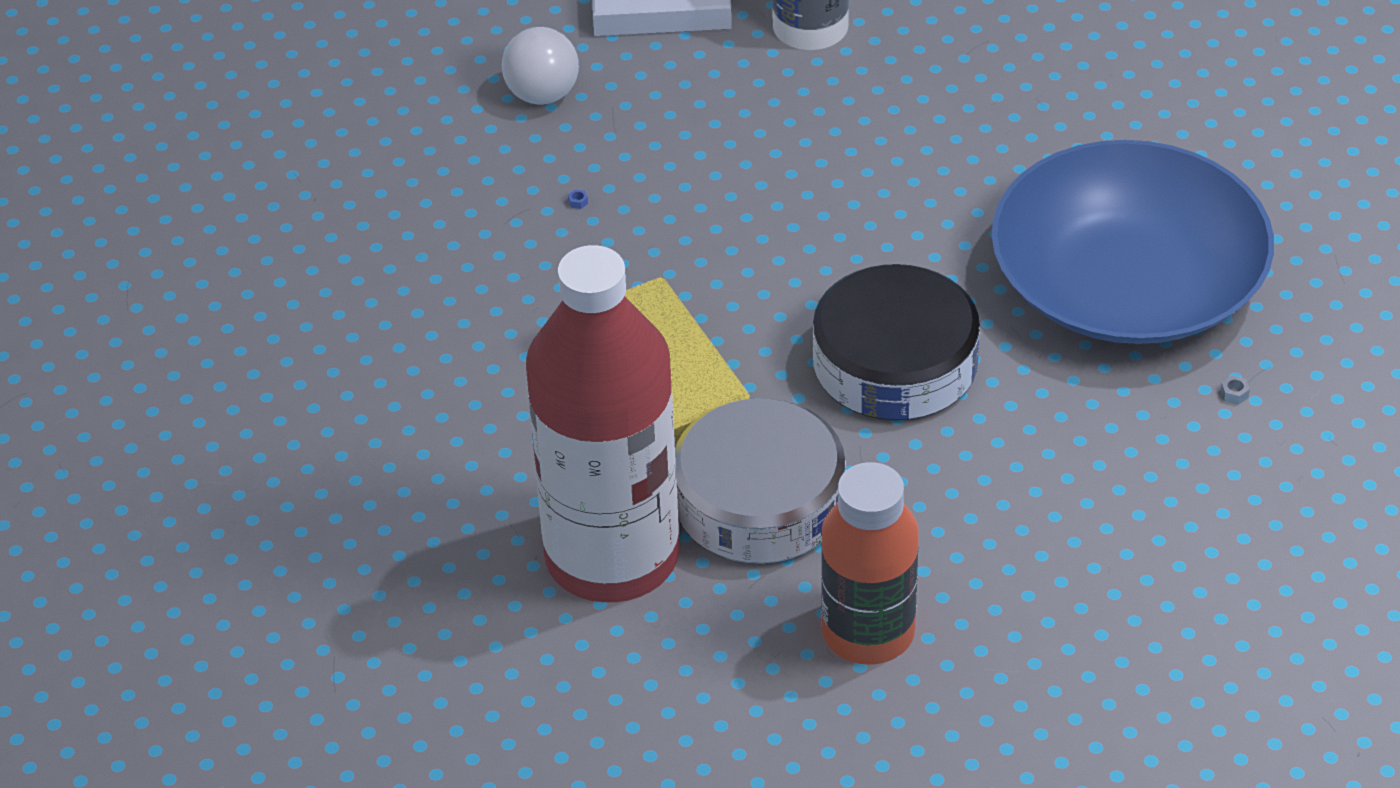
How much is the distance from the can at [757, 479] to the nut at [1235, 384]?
approx 0.9 ft

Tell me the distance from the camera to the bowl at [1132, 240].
I'd estimate 5.7 ft.

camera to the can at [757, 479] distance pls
5.3 ft from the camera.

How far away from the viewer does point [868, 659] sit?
Point [868, 659] sits about 5.1 ft away.

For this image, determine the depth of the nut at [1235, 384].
5.5 ft or so.

